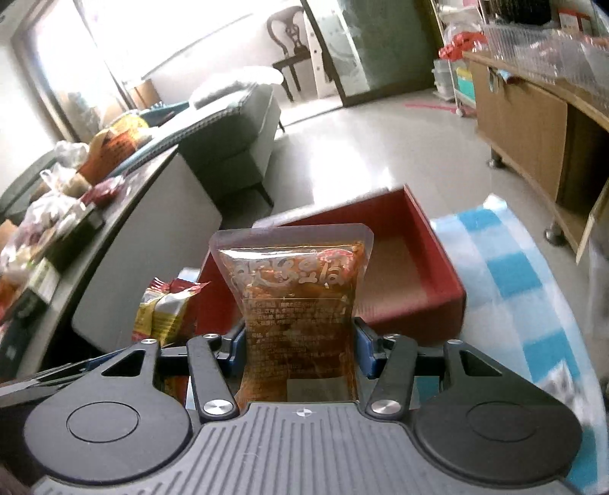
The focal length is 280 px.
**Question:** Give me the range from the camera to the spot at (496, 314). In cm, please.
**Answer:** About 23 centimetres.

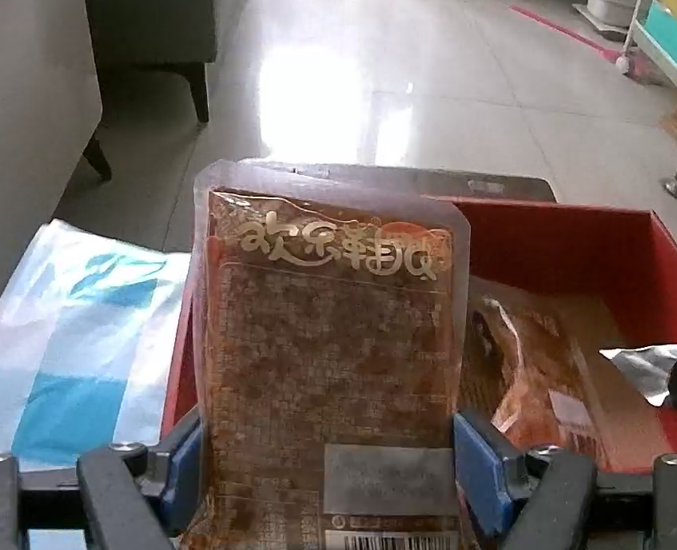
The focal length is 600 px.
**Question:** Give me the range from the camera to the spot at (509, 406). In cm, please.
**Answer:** About 27 centimetres.

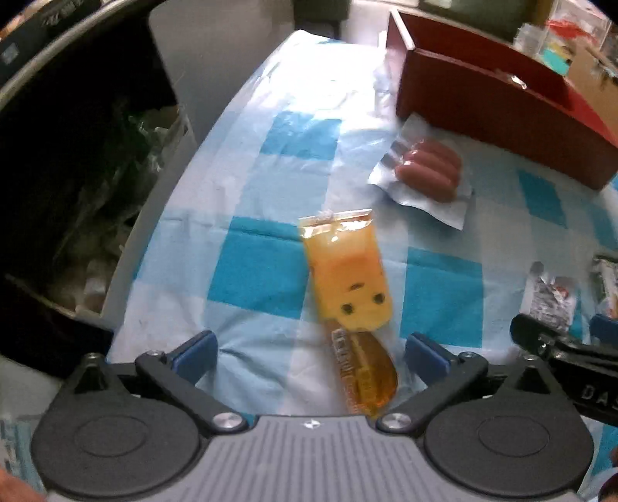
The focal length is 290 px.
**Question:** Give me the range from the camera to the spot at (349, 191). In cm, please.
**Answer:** About 18 centimetres.

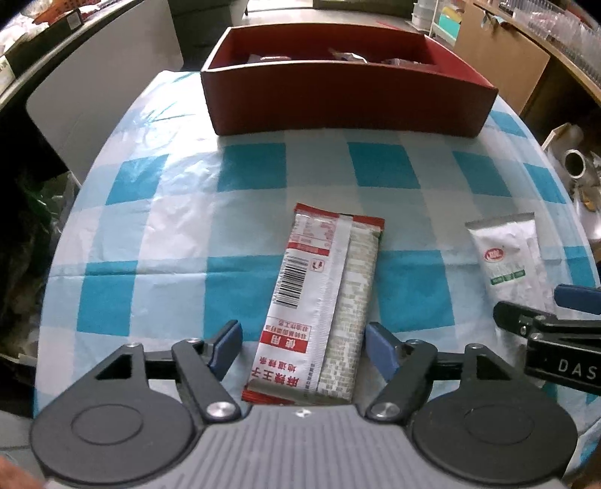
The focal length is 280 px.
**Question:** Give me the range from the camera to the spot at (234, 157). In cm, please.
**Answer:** About 22 centimetres.

